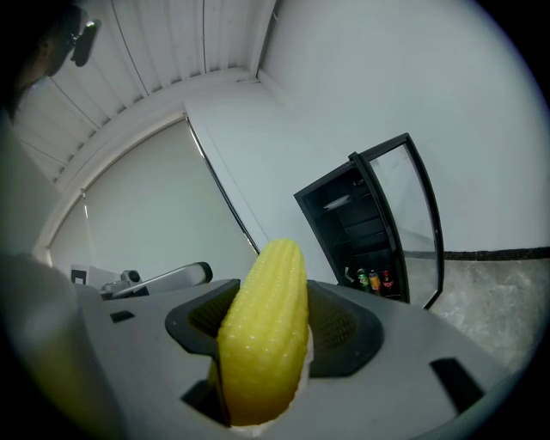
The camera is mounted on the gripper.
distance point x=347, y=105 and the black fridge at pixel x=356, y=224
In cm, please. Roughly 93.6 centimetres.
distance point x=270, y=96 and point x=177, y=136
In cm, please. Roughly 118.5 centimetres.
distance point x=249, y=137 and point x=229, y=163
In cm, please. Roughly 33.4 centimetres.
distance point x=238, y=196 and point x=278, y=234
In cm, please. Roughly 44.9 centimetres.
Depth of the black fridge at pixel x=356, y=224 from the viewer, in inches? Roughly 32.0 inches.
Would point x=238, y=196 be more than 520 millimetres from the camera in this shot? yes
